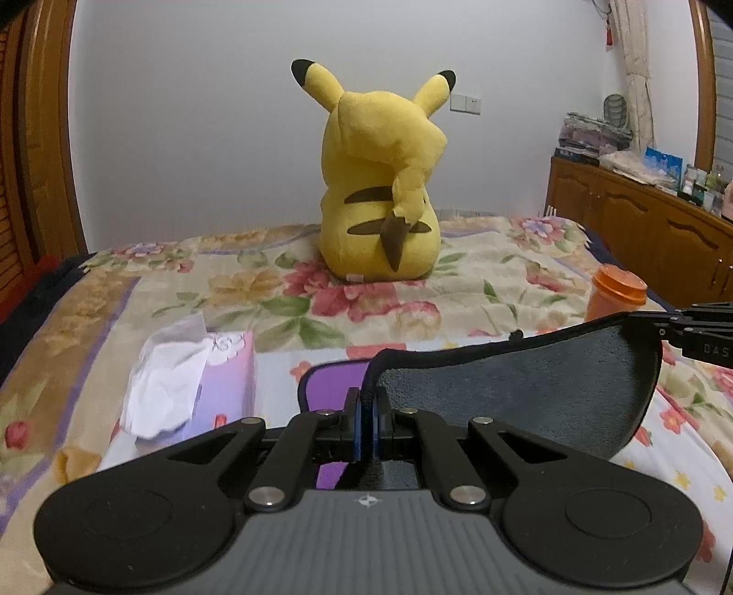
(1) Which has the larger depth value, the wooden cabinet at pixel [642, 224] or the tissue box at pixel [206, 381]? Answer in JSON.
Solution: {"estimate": "wooden cabinet"}
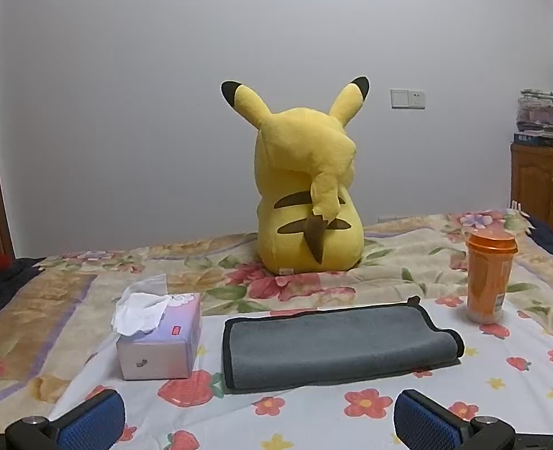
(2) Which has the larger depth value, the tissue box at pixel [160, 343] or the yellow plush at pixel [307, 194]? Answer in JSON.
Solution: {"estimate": "yellow plush"}
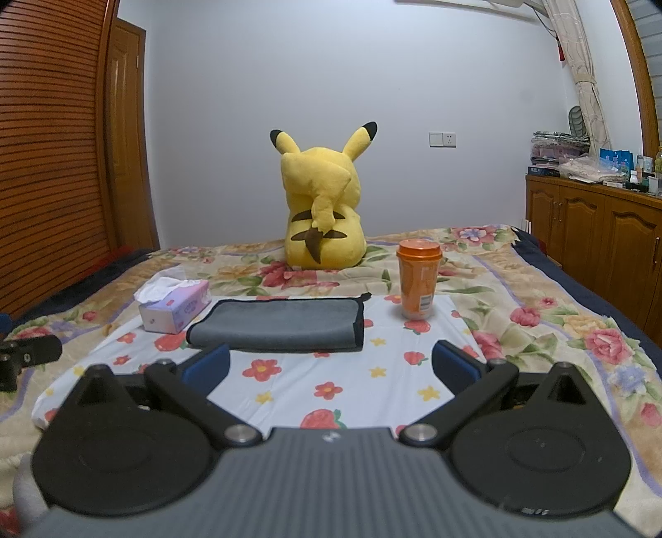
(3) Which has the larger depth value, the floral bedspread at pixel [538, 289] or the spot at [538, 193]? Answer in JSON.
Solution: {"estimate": "spot at [538, 193]"}
